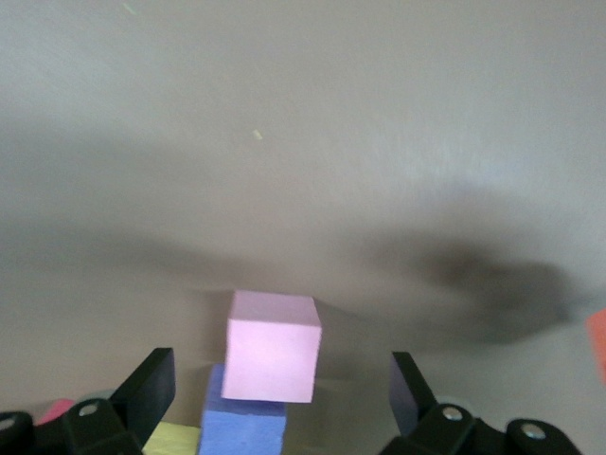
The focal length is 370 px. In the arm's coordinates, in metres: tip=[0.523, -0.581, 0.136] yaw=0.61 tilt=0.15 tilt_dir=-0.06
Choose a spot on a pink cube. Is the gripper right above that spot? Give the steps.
Pink cube: pixel (272, 346)
Going straight down, the gripper lands at: (272, 276)
Gap right in the picture: about -0.003 m
Gap up in the picture: about -0.029 m
Picture right, in the arm's axes = (cos(yaw), sin(yaw)) = (cos(0.61), sin(0.61)) = (0.820, 0.573)
Picture up, in the arm's axes = (-sin(yaw), cos(yaw)) = (-0.573, 0.820)
Move = gap right * picture right + gap up * picture up = -0.003 * (0.820, 0.573) + (-0.029) * (-0.573, 0.820) = (0.014, -0.025) m
Goal = tip + move = (0.523, -0.581) + (0.014, -0.025) = (0.537, -0.606) m
Length of the move = sqrt(0.014^2 + (-0.025)^2) = 0.029 m
Lined up (within 0.02 m)? 0.029 >= 0.02, so no
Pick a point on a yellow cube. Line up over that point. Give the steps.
Yellow cube: pixel (172, 442)
Going straight down, the gripper lands at: (272, 276)
Gap right in the picture: about -0.089 m
Gap up in the picture: about -0.136 m
Picture right, in the arm's axes = (cos(yaw), sin(yaw)) = (cos(0.61), sin(0.61)) = (0.820, 0.573)
Picture up, in the arm's axes = (-sin(yaw), cos(yaw)) = (-0.573, 0.820)
Move = gap right * picture right + gap up * picture up = -0.089 * (0.820, 0.573) + (-0.136) * (-0.573, 0.820) = (0.005, -0.163) m
Goal = tip + move = (0.523, -0.581) + (0.005, -0.163) = (0.528, -0.744) m
Length of the move = sqrt(0.005^2 + (-0.163)^2) = 0.163 m
Lined up before moving (within 0.02 m)? 0.163 >= 0.02, so no
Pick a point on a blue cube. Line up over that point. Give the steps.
Blue cube: pixel (244, 429)
Going straight down, the gripper lands at: (272, 276)
Gap right in the picture: about -0.026 m
Gap up in the picture: about -0.094 m
Picture right, in the arm's axes = (cos(yaw), sin(yaw)) = (cos(0.61), sin(0.61)) = (0.820, 0.573)
Picture up, in the arm's axes = (-sin(yaw), cos(yaw)) = (-0.573, 0.820)
Move = gap right * picture right + gap up * picture up = -0.026 * (0.820, 0.573) + (-0.094) * (-0.573, 0.820) = (0.033, -0.092) m
Goal = tip + move = (0.523, -0.581) + (0.033, -0.092) = (0.556, -0.673) m
Length of the move = sqrt(0.033^2 + (-0.092)^2) = 0.098 m
Lined up before moving (within 0.02 m)? 0.098 >= 0.02, so no
